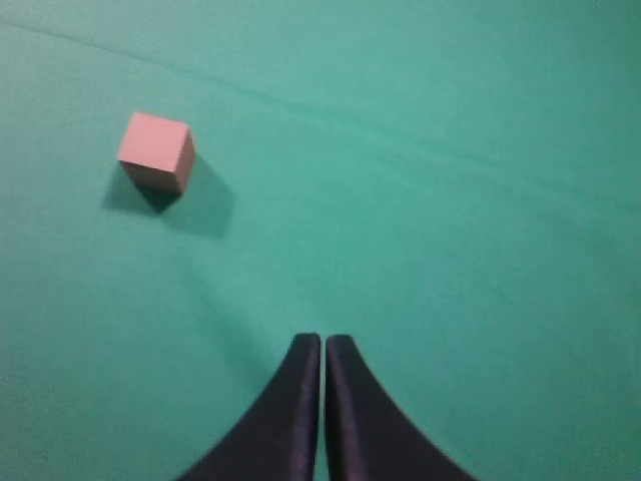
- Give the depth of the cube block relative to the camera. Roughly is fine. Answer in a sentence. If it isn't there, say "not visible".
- I'd estimate 27 centimetres.
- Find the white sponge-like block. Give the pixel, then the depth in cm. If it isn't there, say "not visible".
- not visible
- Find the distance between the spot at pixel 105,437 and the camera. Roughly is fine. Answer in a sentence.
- It's roughly 25 centimetres from the lens.
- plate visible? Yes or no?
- no
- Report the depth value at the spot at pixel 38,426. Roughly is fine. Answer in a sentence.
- It's roughly 24 centimetres from the lens.
